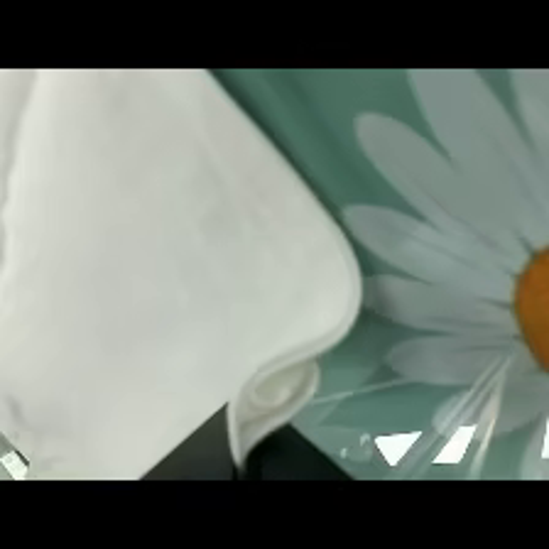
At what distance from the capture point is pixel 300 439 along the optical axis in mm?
156

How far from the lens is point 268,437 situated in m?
0.156

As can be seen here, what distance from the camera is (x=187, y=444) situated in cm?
14.9
